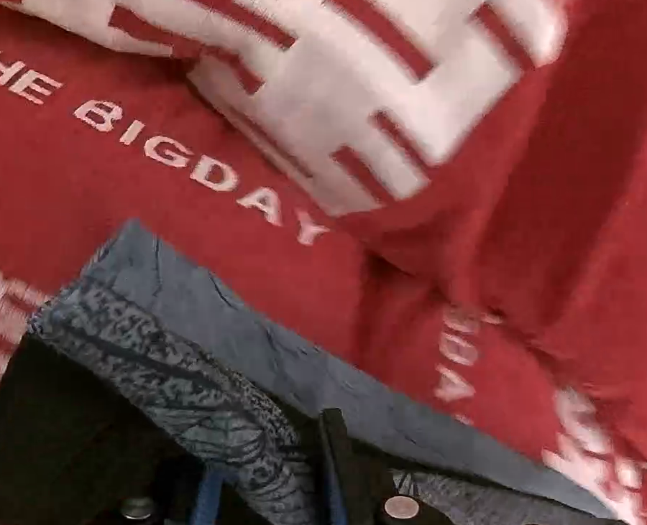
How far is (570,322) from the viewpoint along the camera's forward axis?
1.250ft

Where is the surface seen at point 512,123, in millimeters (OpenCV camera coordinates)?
(128, -95, 270)

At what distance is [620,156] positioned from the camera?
279 millimetres

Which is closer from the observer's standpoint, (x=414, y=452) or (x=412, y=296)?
(x=414, y=452)

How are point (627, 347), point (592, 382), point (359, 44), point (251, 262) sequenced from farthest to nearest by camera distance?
point (592, 382), point (627, 347), point (251, 262), point (359, 44)

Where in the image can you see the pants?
(194,362)

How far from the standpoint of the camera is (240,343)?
22.6 cm

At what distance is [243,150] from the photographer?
31.9cm

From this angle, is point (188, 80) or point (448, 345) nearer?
point (188, 80)

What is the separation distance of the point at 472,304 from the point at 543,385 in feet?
0.490

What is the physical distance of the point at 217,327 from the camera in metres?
0.220

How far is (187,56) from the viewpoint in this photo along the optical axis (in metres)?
0.264

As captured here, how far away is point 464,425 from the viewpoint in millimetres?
324

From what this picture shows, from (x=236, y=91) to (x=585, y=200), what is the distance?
27.0 cm

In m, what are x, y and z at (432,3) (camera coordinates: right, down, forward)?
(0.070, -0.158, 0.232)

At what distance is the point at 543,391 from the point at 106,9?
0.531 m

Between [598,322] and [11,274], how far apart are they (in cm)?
46.4

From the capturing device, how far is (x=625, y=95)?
25.7 cm
